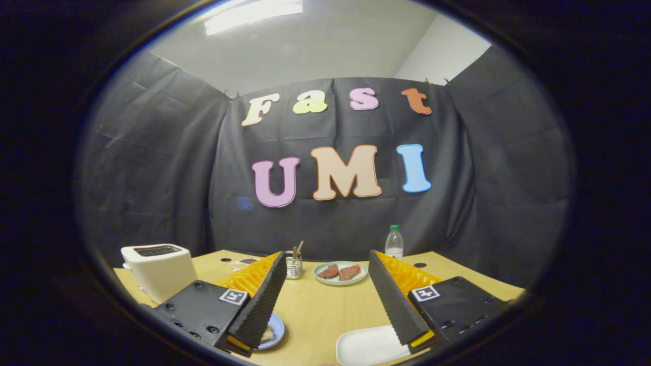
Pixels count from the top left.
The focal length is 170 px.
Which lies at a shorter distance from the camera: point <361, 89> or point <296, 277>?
Point <296, 277> is nearer the lens.
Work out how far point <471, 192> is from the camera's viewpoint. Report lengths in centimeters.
I'd say 75.4 cm.
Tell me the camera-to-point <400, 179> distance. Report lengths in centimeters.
Around 85.1 cm.
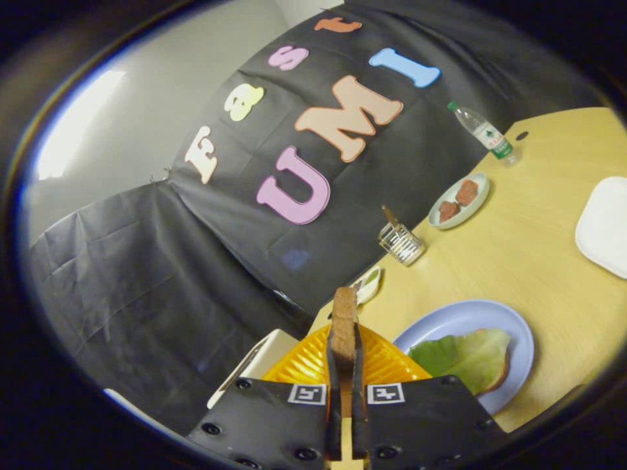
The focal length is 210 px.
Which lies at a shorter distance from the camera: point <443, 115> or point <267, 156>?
Point <443, 115> is nearer the lens.
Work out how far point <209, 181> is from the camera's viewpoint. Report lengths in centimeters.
I'd say 103.4 cm.
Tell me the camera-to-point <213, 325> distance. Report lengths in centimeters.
Around 74.0 cm.
